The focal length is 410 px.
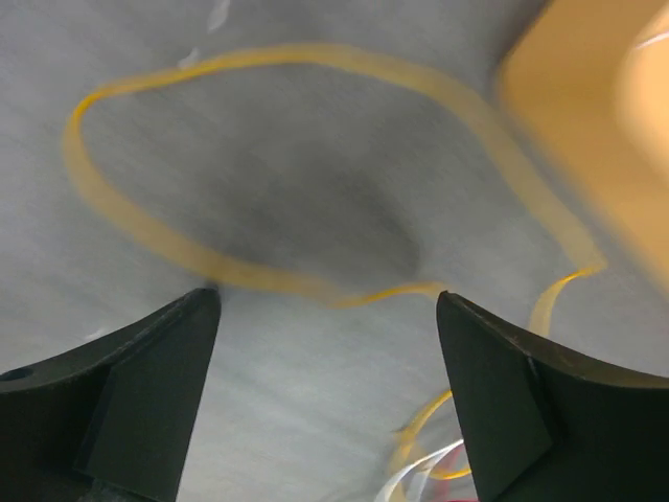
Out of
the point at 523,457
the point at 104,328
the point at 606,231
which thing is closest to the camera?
the point at 523,457

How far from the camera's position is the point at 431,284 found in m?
0.17

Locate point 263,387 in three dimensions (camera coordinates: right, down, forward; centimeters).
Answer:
(-3.0, 5.6, 17.0)

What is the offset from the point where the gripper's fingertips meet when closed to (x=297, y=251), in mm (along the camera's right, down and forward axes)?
(-11, -19, 3)

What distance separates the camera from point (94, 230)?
0.14 meters

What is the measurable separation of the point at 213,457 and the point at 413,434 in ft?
0.30

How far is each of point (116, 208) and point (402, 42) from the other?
110mm

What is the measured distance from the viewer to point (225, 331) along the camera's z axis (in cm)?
15.8

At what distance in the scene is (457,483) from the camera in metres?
0.21

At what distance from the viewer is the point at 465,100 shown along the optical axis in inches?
5.74

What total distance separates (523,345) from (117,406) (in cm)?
8.8

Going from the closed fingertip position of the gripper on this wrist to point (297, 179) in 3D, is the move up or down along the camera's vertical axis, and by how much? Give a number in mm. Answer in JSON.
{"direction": "up", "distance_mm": 44}

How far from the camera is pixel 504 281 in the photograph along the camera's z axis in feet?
0.58

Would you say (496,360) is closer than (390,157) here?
Yes

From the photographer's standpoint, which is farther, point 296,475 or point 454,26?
point 296,475

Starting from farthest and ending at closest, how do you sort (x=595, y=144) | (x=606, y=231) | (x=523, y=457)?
1. (x=606, y=231)
2. (x=595, y=144)
3. (x=523, y=457)

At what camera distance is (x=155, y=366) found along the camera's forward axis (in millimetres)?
98

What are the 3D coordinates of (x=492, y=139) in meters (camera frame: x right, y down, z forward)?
(0.059, -0.042, 0.153)

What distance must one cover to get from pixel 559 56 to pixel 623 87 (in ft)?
0.11

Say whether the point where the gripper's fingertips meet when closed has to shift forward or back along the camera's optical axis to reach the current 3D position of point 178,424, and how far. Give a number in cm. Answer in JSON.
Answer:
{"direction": "back", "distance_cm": 3.6}

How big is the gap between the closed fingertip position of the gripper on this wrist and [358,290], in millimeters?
19

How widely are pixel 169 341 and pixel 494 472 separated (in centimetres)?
8.8

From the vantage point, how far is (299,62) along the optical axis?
131 mm

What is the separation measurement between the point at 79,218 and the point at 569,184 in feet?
0.60

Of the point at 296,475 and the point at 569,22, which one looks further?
the point at 296,475

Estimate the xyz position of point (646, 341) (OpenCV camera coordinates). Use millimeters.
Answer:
(158, 45, 206)

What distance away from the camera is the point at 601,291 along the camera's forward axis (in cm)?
18.8
